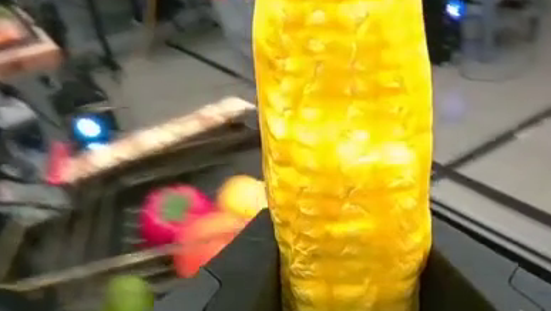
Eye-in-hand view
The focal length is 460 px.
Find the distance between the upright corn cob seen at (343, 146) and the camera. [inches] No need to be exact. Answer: 3in.
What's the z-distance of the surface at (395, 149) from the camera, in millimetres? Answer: 77mm.
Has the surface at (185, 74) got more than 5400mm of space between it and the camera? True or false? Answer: False.
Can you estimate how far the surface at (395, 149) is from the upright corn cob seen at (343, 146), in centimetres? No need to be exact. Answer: 1cm.
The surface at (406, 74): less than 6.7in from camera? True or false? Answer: True.
